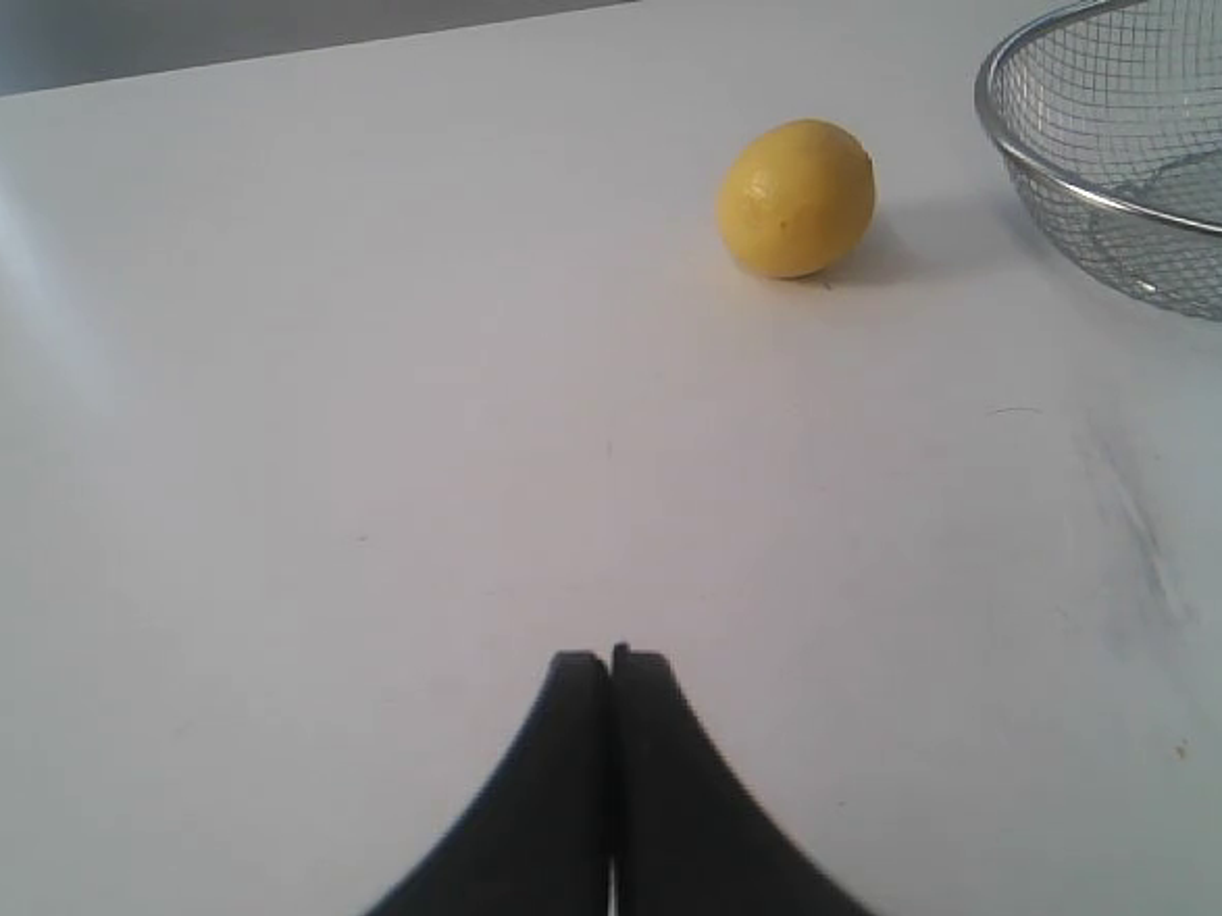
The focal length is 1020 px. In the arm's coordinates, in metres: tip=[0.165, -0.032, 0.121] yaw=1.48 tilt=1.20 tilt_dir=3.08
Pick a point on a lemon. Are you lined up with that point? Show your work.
Lemon: at (796, 198)
Where the gripper would land if it went straight down: below the picture
Error right in the picture ≈ 0.067 m
Error up in the picture ≈ 0.271 m
Picture right, in the arm's axes = (cos(yaw), sin(yaw)) = (cos(1.48), sin(1.48)) = (0.091, 0.996)
Picture up, in the arm's axes = (-sin(yaw), cos(yaw)) = (-0.996, 0.091)
Move = error right × picture right + error up × picture up = 0.067 × (0.091, 0.996) + 0.271 × (-0.996, 0.091) = (-0.264, 0.091) m
Target = tip + move = (0.165, -0.032) + (-0.264, 0.091) = (-0.099, 0.059) m
Length of the move = √((-0.264)² + 0.091²) = 0.279 m
Lined up (within 0.02 m)? 0.279 ≥ 0.02, so no
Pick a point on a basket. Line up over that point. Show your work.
Basket: at (1014, 146)
Where the gripper would land if it went straight down: below the picture
Error right in the picture ≈ 0.143 m
Error up in the picture ≈ 0.275 m
Picture right, in the arm's axes = (cos(yaw), sin(yaw)) = (cos(1.48), sin(1.48)) = (0.091, 0.996)
Picture up, in the arm's axes = (-sin(yaw), cos(yaw)) = (-0.996, 0.091)
Move = error right × picture right + error up × picture up = 0.143 × (0.091, 0.996) + 0.275 × (-0.996, 0.091) = (-0.261, 0.167) m
Target = tip + move = (0.165, -0.032) + (-0.261, 0.167) = (-0.096, 0.135) m
Length of the move = √((-0.261)² + 0.167²) = 0.310 m
Lined up before the move (within 0.02 m)? 0.310 ≥ 0.02, so no
